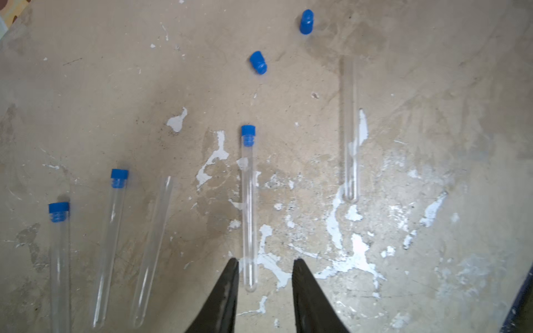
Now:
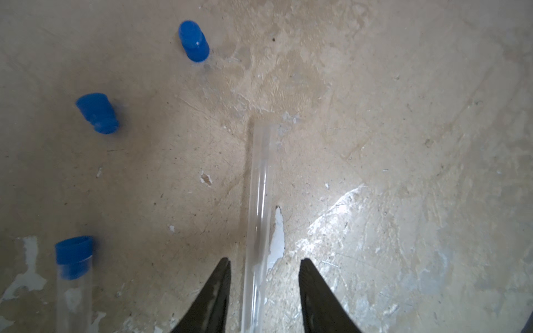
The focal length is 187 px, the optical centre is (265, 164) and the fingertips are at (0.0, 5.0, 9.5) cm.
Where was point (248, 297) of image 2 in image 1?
[347, 162]
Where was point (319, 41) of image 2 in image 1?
[378, 14]
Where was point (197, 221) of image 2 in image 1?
[311, 119]
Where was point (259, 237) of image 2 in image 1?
[352, 127]
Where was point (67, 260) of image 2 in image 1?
[246, 133]
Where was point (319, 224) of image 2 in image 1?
[390, 118]
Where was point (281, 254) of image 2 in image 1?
[365, 136]
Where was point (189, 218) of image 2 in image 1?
[306, 118]
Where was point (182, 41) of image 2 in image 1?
[303, 20]
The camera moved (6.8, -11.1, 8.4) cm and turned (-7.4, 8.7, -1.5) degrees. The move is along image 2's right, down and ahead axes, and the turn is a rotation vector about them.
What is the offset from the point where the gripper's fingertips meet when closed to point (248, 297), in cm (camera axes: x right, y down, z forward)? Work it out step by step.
Match in image 1: (347, 162)
Lens distortion: small
Corrected for the turn = (347, 162) rotated by (7.4, -8.7, 1.5) degrees = (316, 140)
Disparity in y = 140 − 297 = -157 px
Pixels from centre = 140 − 164 = -24 px
Depth = (focal length × move down − pixels from centre × move ahead) ÷ disparity = (187 × (-11.1) − (-24) × 8.4) ÷ (-157) = (-2075.7 − (-201.6)) ÷ (-157) = -1874.1 ÷ (-157) = 11.9 cm
Right of the camera ≈ -1.1 cm
Down from the camera ≈ 7.9 cm
Offset = (right, down, depth) − fingertips = (-1.1, 7.9, 11.9) − (0.0, 5.0, 9.5) = (-1.1, 2.9, 2.4) cm
Would the fingertips close on that exact spot? no
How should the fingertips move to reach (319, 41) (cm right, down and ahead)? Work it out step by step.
Match in image 1: (378, 14)
Lens distortion: small, but non-square pixels can throw off triangulation
Estimated depth ≈ 13.5 cm
Right of the camera ≈ 3.9 cm
Down from the camera ≈ -8.3 cm
Offset = (right, down, depth) − fingertips = (3.9, -8.3, 13.5) − (0.0, 5.0, 9.5) = (3.9, -13.3, 4.0) cm
Would the fingertips close on that exact spot? no
